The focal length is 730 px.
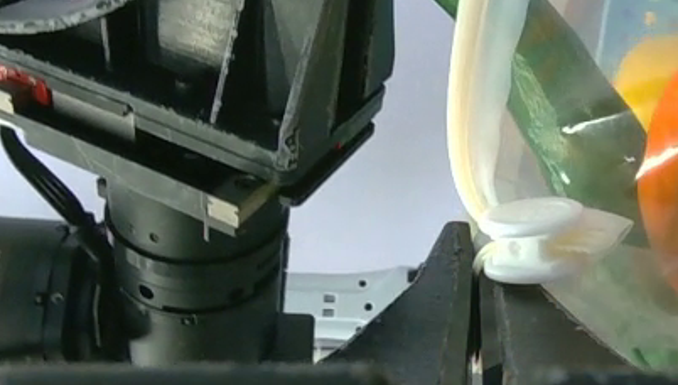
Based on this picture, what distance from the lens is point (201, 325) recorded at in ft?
0.874

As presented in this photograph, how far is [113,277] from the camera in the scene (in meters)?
0.286

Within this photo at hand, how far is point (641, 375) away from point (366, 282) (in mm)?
612

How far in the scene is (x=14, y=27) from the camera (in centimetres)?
22.1

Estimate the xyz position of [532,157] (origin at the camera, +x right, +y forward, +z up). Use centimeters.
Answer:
(3.6, 13.3, 0.6)

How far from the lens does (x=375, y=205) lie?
0.895 metres

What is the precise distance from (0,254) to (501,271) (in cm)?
21.7

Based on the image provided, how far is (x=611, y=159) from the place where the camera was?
12.5cm

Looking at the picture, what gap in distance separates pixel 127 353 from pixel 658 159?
227mm

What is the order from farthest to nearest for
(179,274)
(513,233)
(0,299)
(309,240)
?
(309,240) → (0,299) → (179,274) → (513,233)

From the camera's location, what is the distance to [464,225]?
0.142 m

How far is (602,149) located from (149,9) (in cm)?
13.7

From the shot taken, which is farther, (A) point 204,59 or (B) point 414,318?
(A) point 204,59

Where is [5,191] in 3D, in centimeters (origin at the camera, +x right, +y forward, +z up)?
(-34.4, 85.6, 0.3)

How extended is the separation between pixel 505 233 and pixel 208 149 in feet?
0.359

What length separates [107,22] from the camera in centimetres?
21.0

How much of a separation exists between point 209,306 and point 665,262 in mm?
176

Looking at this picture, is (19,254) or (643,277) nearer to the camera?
(643,277)

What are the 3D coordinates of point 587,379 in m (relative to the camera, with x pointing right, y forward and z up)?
(0.012, 0.033, -0.009)

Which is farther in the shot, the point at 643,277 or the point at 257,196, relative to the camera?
the point at 257,196

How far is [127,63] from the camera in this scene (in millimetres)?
218

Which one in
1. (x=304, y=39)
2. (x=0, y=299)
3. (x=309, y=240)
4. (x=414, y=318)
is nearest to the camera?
(x=414, y=318)

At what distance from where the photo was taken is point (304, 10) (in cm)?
18.8
